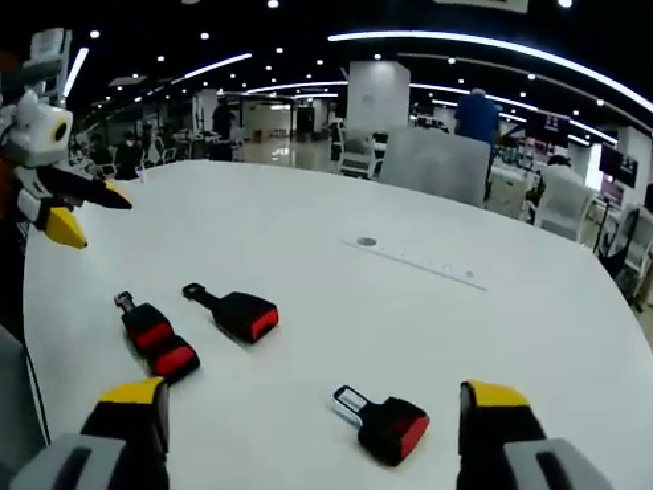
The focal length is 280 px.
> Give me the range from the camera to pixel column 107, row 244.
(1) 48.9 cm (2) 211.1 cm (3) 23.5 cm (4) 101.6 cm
(1) 48.9 cm
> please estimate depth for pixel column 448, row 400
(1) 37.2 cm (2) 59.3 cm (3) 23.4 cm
(3) 23.4 cm
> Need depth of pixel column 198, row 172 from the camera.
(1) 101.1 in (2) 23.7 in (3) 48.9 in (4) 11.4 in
(3) 48.9 in
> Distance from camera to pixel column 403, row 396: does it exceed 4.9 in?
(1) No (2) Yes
(2) Yes
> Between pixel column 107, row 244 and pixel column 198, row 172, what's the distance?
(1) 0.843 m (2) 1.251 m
(1) 0.843 m
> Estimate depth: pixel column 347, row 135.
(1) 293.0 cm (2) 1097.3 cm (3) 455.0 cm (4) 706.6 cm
(1) 293.0 cm
